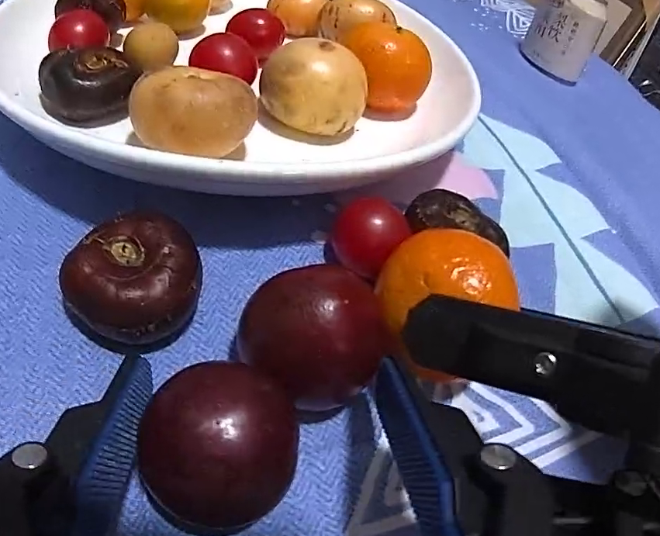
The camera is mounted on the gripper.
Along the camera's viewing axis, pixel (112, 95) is 6.5 inches out.
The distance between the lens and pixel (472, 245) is 5.3 inches.
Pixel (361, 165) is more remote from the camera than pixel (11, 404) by 1.7 inches.
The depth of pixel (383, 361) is 4.6 inches.
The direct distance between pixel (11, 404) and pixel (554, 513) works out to 5.2 inches.
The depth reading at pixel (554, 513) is 2.7 inches.
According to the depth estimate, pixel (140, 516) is 4.0 inches from the camera.
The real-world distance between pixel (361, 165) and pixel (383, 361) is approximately 2.5 inches.
